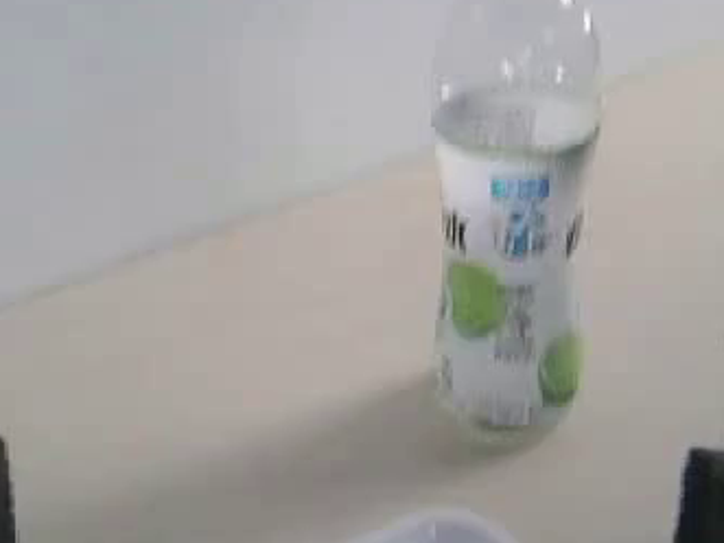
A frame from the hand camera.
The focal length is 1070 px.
What's the depth of the spot at <248, 47> in this frame? Report lengths in cm.
58.8 cm
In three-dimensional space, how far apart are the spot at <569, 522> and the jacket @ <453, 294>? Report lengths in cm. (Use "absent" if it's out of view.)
absent
distance from camera to the bottle? Report lengths in cm. (Use "absent" if it's out of view.)
38.8 cm
